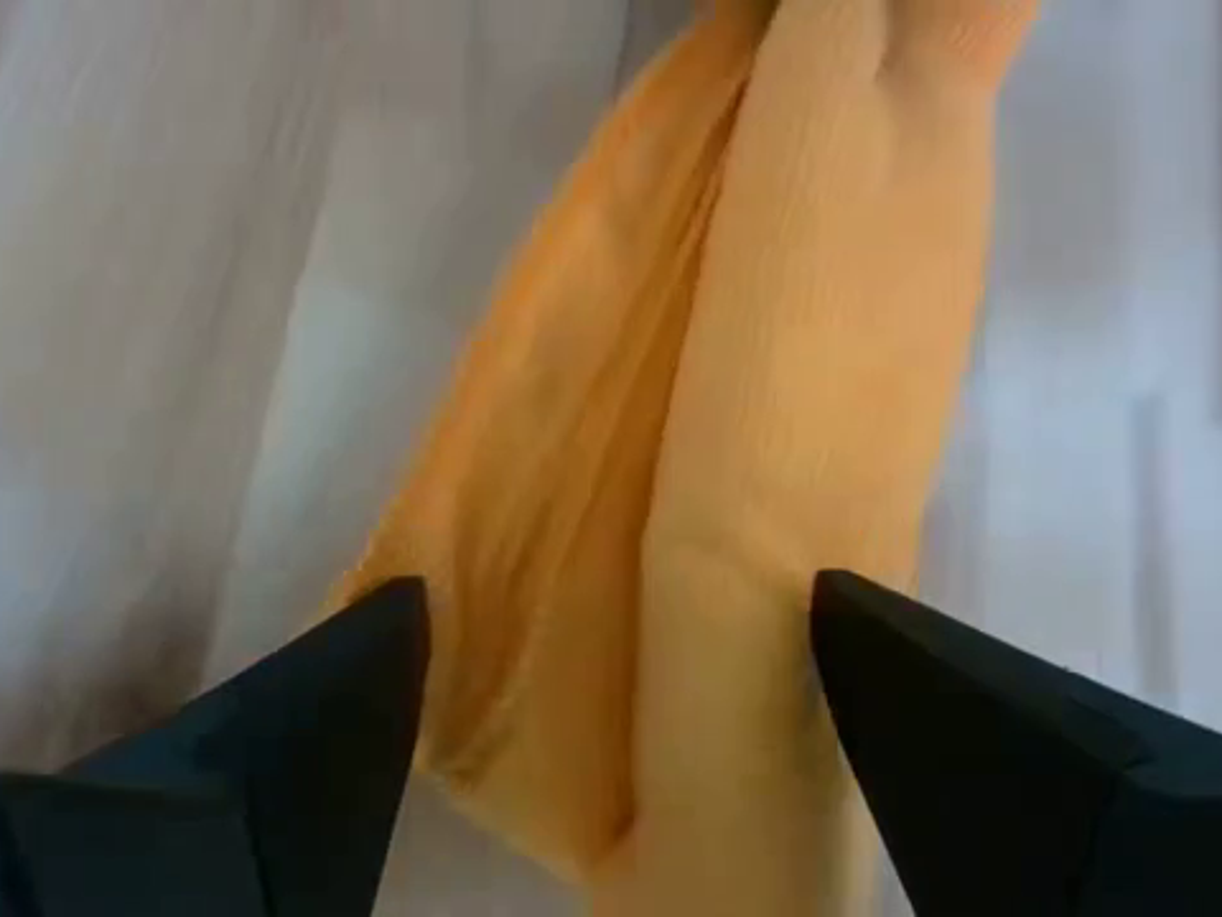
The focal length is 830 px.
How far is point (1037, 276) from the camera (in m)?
0.201
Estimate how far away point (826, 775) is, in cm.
11.2
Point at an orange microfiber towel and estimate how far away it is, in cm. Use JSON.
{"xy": [681, 447], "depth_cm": 11.9}
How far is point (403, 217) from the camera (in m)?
0.142
